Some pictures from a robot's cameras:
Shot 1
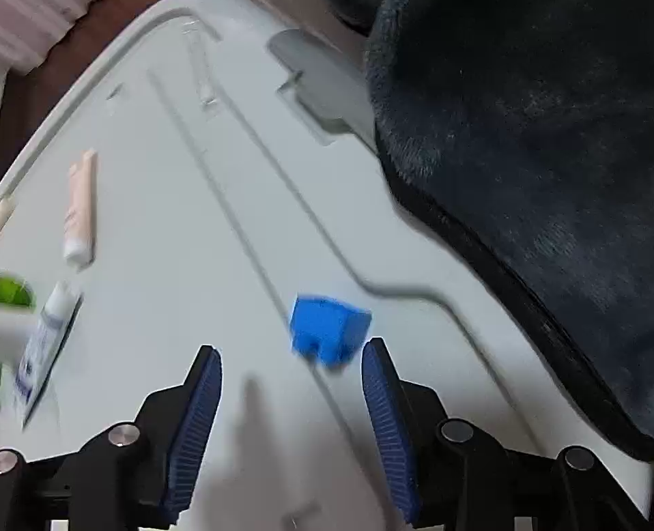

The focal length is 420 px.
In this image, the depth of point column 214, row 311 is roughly 170mm.
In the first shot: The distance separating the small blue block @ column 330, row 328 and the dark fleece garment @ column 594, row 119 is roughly 92mm.
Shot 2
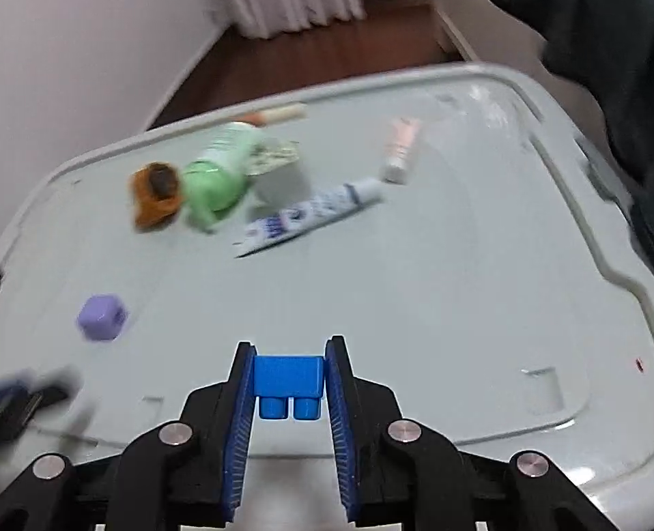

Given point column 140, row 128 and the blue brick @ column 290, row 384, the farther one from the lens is point column 140, row 128.
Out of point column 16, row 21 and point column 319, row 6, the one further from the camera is point column 319, row 6.
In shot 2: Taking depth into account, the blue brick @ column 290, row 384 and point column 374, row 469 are 45mm apart.
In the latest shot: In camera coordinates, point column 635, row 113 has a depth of 241mm.
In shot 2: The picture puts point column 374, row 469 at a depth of 72mm.
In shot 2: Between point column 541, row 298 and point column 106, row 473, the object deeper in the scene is point column 541, row 298.
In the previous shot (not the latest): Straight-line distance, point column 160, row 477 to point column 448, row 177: 105mm.
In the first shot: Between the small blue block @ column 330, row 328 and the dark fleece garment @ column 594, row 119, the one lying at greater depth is the small blue block.
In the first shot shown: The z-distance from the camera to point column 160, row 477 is 64mm.
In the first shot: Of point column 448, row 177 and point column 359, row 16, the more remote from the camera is point column 359, row 16.
